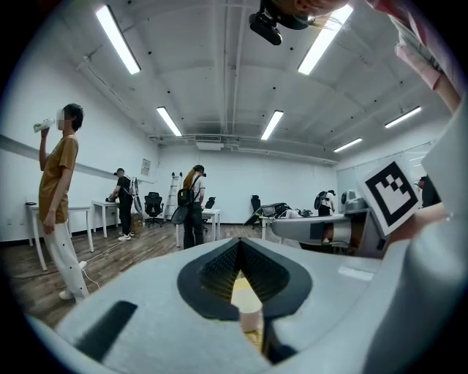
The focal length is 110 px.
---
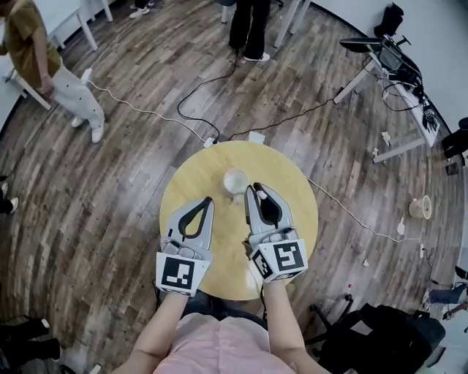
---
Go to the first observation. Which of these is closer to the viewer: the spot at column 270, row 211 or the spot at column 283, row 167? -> spot at column 270, row 211
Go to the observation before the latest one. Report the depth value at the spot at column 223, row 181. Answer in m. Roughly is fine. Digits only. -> 3.9
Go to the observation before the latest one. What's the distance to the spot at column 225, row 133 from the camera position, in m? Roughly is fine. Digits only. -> 3.5
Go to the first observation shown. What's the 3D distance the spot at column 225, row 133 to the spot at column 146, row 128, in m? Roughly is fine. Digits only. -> 2.6
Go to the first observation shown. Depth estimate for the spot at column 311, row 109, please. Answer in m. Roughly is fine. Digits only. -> 2.5
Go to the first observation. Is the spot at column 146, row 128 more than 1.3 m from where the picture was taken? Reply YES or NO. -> YES
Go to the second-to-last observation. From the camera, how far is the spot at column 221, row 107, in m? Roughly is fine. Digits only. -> 2.5
